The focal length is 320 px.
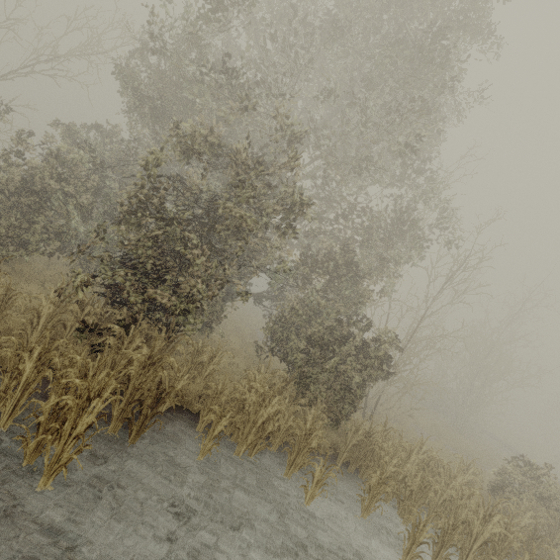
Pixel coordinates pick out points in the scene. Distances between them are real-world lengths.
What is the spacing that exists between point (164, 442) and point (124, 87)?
39.9 feet

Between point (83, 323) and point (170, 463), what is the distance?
332 cm

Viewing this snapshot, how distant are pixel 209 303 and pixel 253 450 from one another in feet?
18.7

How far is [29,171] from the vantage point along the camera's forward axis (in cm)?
1101

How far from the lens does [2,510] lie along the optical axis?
12.8 feet

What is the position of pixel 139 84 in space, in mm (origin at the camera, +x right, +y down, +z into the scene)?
(-4872, -6748, 10595)

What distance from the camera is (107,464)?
17.7ft

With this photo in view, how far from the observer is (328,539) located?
258 inches

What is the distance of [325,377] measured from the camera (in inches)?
403

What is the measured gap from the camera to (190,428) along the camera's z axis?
25.1ft

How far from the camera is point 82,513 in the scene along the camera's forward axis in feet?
14.5

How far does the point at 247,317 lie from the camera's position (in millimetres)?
28736

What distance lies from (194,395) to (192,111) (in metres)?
10.5

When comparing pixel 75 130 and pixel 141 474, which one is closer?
pixel 141 474

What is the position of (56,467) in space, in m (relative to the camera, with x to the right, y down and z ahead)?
(-3.02, 2.53, 4.35)

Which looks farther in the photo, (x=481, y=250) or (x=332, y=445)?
(x=481, y=250)

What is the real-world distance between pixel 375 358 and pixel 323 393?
2.13 m

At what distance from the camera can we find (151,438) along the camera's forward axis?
658 centimetres

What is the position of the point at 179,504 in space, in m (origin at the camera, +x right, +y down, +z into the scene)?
(-1.68, 3.73, 5.42)

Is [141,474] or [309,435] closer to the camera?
[141,474]

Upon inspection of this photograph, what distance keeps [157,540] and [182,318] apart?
4.41 metres

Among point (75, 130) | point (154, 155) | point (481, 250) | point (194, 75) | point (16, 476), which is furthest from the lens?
point (481, 250)

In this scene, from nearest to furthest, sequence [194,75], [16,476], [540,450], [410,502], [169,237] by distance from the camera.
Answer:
[16,476] < [169,237] < [410,502] < [194,75] < [540,450]
